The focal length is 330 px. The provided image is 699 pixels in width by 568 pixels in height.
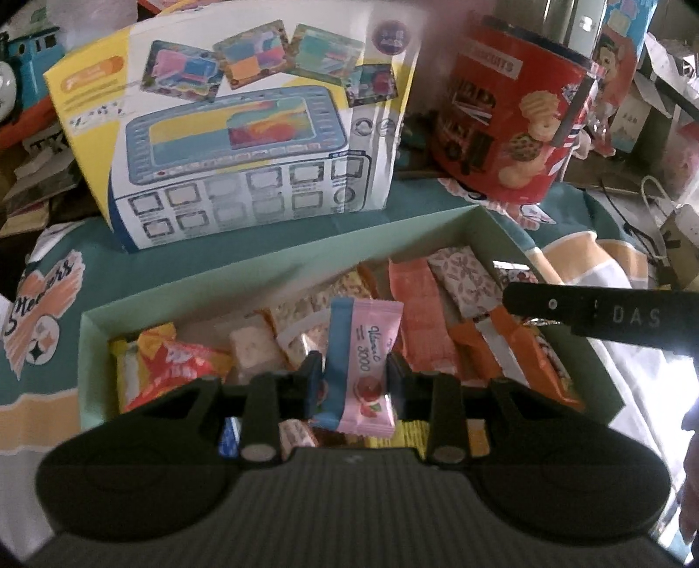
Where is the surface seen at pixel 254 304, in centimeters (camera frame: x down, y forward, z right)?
(2.0, 27.8, -8.7)

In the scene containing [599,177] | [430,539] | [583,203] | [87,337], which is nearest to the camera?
[430,539]

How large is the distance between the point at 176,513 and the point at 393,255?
0.287 meters

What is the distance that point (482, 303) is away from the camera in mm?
290

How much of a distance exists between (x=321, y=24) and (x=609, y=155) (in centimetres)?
76.2

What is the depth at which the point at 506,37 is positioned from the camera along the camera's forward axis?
9.51 inches

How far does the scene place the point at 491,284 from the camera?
0.306 metres

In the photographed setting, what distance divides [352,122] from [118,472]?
0.294m

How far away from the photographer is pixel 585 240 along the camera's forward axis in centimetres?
34.4

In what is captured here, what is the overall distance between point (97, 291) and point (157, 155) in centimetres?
16.9

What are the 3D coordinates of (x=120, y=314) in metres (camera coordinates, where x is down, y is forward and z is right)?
(0.027, 0.218, -0.191)

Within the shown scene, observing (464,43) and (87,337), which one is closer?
(87,337)

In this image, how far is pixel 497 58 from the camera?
265mm

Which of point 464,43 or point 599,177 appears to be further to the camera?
point 599,177

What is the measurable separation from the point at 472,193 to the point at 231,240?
1.005 feet

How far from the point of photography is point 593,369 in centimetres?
21.1

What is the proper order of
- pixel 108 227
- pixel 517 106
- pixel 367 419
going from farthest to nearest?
1. pixel 108 227
2. pixel 517 106
3. pixel 367 419

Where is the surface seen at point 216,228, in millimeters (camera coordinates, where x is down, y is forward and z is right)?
(-58, 329, -147)

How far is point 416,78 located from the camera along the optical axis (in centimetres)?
47.5

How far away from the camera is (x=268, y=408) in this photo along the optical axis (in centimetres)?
7.8

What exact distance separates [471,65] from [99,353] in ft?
1.560

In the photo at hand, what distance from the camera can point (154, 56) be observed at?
163mm
